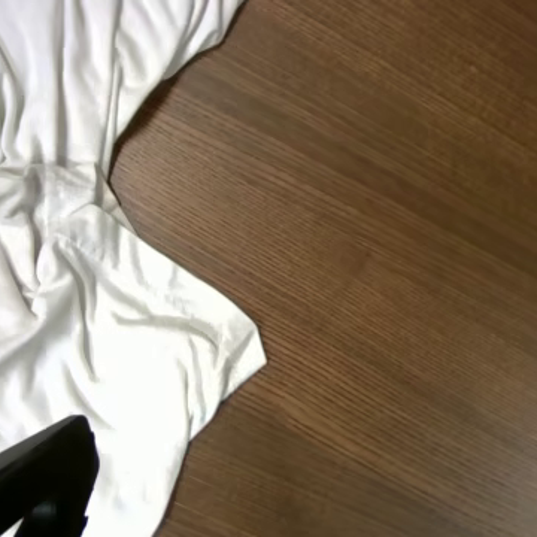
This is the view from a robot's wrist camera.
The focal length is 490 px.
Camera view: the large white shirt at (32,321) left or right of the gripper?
left
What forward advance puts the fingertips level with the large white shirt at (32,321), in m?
0.111
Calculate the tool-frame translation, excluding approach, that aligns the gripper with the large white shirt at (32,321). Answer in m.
left by 0.134 / down by 0.043
